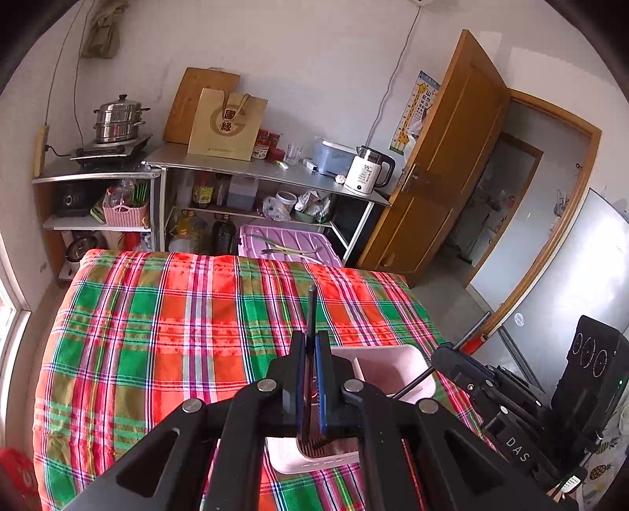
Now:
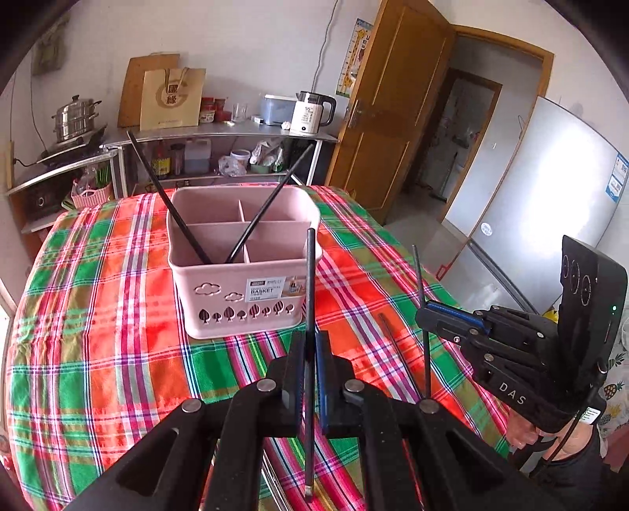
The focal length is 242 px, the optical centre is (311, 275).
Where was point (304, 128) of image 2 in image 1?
[359, 187]
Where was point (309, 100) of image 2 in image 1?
[370, 158]
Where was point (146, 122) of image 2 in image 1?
[195, 145]
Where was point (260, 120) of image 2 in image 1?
[313, 166]
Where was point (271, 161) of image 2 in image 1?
[316, 211]
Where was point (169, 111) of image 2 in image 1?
[221, 139]
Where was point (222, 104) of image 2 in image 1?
[276, 140]
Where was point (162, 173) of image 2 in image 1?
[202, 202]
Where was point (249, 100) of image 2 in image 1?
[304, 141]
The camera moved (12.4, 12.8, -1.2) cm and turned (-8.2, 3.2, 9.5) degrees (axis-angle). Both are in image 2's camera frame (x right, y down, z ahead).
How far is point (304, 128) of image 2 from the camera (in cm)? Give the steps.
Match in image 1: (359, 187)
Lens distortion: too large to triangulate
Estimated depth ≈ 105.3 cm
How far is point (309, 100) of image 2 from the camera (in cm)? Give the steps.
Match in image 1: (370, 158)
Lens distortion: too large to triangulate
Estimated depth ≈ 96.3 cm
